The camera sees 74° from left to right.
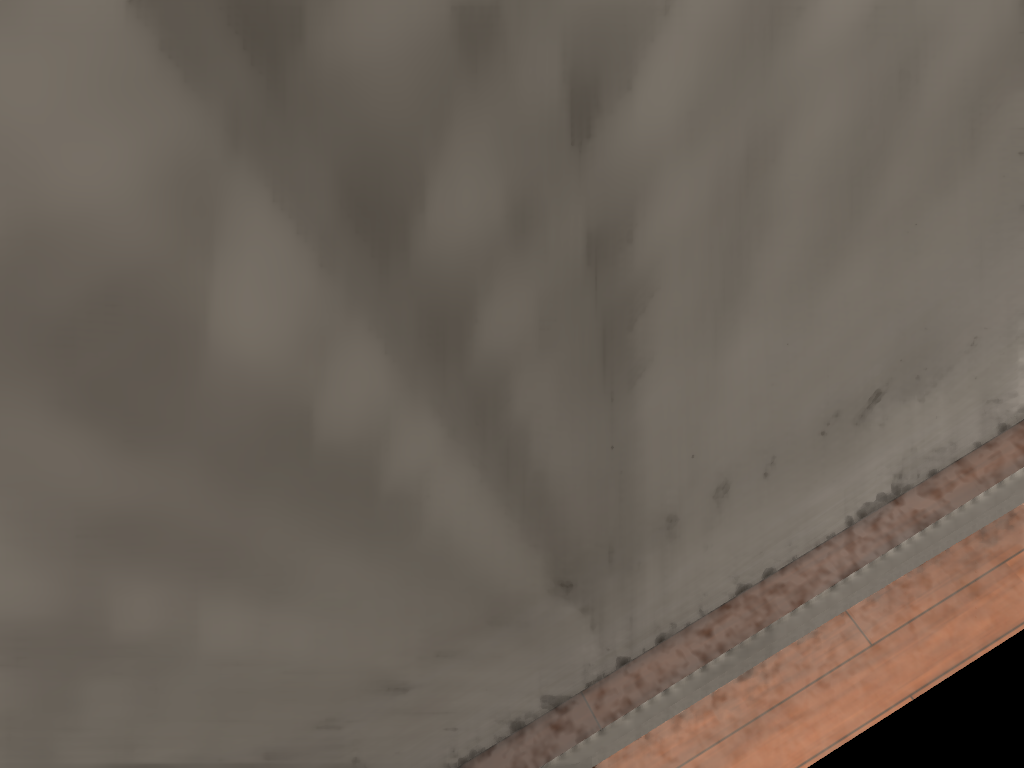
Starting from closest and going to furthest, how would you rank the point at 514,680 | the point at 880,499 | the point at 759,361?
the point at 759,361 < the point at 514,680 < the point at 880,499

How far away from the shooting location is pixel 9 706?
0.747 ft

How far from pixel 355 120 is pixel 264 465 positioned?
10.7 cm

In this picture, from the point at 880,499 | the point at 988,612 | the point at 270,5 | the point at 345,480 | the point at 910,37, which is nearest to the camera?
the point at 270,5

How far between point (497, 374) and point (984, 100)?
7.38 inches

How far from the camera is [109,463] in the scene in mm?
155

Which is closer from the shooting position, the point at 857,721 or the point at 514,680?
the point at 514,680

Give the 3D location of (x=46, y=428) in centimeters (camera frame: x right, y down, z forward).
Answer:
(-9.4, 0.9, 13.8)

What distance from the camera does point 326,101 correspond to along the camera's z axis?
11.1 cm

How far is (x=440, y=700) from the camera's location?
692 millimetres

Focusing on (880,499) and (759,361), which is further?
(880,499)

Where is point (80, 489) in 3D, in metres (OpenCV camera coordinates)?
(-0.100, 0.025, 0.158)

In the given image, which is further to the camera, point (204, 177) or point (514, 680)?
point (514, 680)

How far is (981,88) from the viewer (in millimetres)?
219

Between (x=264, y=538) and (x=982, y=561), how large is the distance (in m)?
2.02

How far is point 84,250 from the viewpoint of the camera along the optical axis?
4.37 inches

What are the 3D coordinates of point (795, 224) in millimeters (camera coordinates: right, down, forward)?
(97, -54, 231)

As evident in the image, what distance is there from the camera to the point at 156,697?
11.36 inches

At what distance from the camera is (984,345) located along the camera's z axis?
609 millimetres

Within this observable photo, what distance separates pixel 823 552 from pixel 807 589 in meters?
0.11

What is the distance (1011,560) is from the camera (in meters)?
1.72

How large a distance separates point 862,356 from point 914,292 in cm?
6.4

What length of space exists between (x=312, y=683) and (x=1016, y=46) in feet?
1.41
